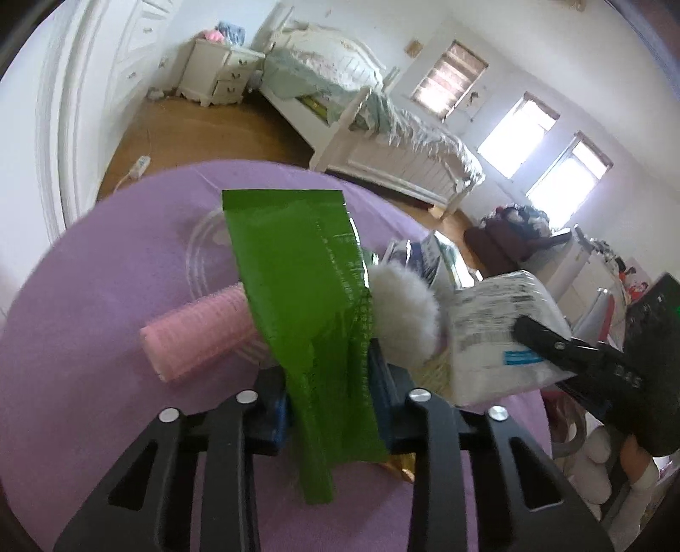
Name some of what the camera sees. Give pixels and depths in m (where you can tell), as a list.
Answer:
- white fluffy ball (403, 314): 0.124 m
- purple worktop (84, 298)
- green wrapper (296, 271): 0.099 m
- pink hair roller (194, 336): 0.101 m

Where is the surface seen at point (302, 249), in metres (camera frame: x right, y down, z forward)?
(-0.012, -0.014, 0.101)

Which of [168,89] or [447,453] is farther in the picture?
[168,89]

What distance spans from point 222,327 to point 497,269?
2.879 meters

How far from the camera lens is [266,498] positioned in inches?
3.46

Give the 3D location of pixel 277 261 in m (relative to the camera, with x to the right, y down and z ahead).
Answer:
(-0.022, -0.009, 0.097)

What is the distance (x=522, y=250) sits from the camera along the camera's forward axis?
2.200 meters

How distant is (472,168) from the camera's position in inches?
83.57

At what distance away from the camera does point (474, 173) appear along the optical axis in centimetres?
221.0

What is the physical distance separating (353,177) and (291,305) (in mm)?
1931

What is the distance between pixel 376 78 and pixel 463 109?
4.796 feet

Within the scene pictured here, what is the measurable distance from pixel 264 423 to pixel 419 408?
4.7 centimetres

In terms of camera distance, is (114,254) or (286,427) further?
(114,254)

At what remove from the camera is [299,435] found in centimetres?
8.7

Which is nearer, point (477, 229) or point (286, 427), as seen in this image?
point (286, 427)

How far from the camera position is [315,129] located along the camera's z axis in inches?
56.36

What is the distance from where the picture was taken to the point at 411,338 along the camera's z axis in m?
0.123

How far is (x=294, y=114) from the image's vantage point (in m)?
1.596
